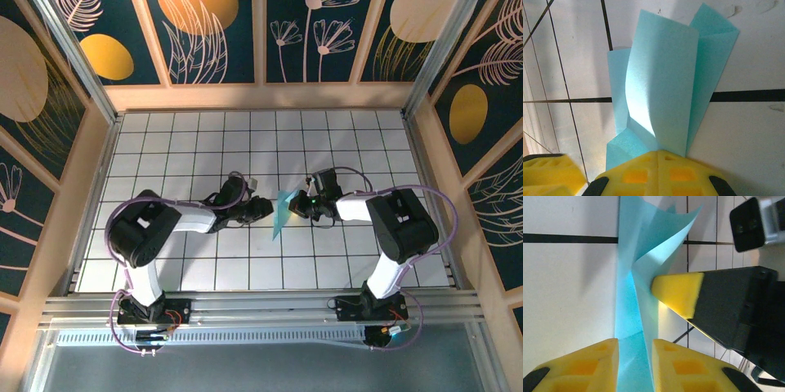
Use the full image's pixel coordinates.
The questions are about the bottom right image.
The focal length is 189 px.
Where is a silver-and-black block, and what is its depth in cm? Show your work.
Pixel: (759, 221)
Edges: (755, 196), (764, 244)
Apparent size = √((764 - 755)² + (244 - 196)²) = 49 px
Physical size ≈ 3.9 cm
Distance = focal length × physical size / apparent size = 189 × 3.9 / 49 = 15.0 cm
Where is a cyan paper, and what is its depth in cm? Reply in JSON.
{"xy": [637, 259], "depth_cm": 13.6}
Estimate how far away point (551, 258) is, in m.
0.088
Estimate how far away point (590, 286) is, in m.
0.107
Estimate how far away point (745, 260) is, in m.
0.451
